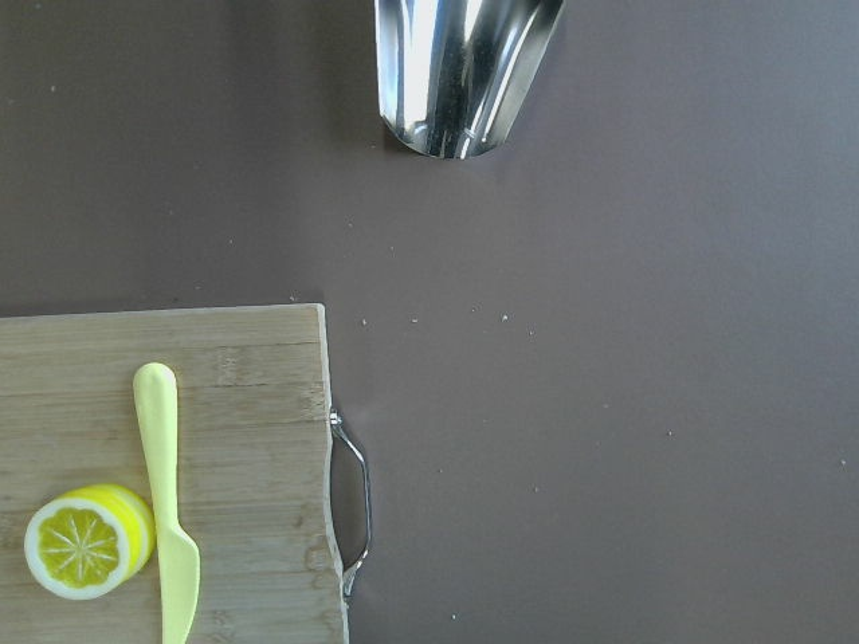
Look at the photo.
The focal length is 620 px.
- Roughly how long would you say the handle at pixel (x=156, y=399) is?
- 93 mm
